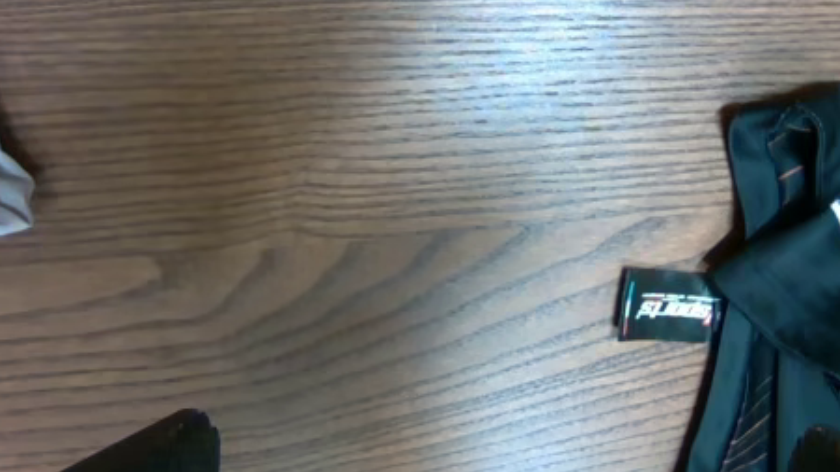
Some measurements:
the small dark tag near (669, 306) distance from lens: 0.246 metres
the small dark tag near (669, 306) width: 0.029 metres
